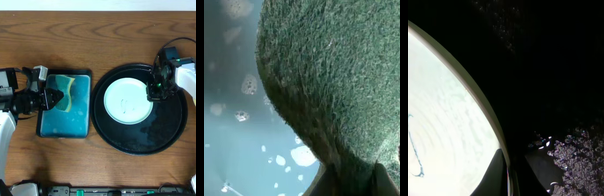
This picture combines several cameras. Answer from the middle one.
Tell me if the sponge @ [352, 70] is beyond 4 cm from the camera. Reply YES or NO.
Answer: YES
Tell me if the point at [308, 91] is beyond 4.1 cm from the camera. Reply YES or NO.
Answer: YES
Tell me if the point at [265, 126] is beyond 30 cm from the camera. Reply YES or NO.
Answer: NO
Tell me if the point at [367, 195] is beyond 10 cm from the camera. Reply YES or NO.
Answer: NO
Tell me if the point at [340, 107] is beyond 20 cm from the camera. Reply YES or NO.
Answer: NO
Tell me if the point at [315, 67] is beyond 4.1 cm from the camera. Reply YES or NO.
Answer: YES
